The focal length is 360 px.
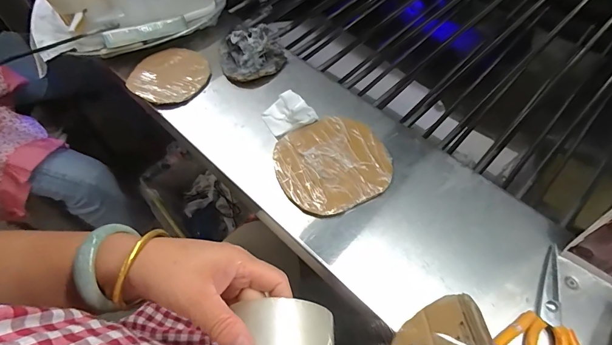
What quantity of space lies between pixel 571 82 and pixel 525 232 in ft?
2.851

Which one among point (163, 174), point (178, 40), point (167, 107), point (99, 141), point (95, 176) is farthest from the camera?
point (99, 141)

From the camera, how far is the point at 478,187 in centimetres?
48.9

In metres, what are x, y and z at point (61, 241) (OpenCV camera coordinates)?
(-0.202, 0.057, 0.299)

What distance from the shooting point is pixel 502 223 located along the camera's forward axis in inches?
18.23

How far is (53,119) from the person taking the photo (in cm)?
114.3

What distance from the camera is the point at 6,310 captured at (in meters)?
0.202

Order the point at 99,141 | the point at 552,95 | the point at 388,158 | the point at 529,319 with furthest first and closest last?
the point at 99,141 → the point at 552,95 → the point at 388,158 → the point at 529,319

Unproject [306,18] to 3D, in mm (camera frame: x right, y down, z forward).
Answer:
(3, -433, 1020)

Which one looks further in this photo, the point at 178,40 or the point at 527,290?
the point at 178,40

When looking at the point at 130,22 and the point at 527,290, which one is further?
the point at 130,22

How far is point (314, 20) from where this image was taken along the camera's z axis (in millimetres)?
1021

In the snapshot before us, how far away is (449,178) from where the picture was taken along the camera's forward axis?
0.493 m

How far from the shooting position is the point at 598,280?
424 mm

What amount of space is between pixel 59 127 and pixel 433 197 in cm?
118.3

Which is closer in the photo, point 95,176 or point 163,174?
point 95,176

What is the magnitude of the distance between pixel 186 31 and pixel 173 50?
0.040 m

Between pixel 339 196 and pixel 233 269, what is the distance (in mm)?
227

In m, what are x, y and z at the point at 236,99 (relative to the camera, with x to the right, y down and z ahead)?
(-0.113, -0.119, 0.587)

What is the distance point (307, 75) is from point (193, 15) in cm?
25.7

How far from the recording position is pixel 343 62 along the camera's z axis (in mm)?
1020

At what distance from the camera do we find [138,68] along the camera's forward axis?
618 millimetres

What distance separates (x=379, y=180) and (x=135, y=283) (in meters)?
0.324
